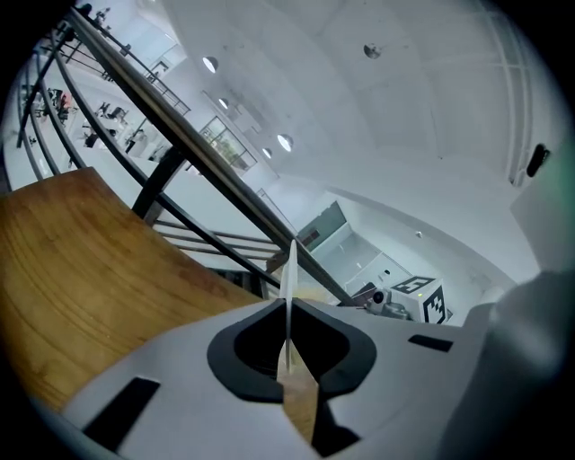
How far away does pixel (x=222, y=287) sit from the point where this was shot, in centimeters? Its depth is about 42.9 centimeters.
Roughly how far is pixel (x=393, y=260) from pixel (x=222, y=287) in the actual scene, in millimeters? About 3969 millimeters, straight-line.
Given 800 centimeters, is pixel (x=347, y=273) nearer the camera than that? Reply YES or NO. YES
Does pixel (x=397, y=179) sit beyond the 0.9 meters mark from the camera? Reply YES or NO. YES
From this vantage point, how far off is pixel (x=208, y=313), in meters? About 0.311 meters from the camera.
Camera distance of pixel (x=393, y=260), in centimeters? Estimated at 299.1 centimeters.
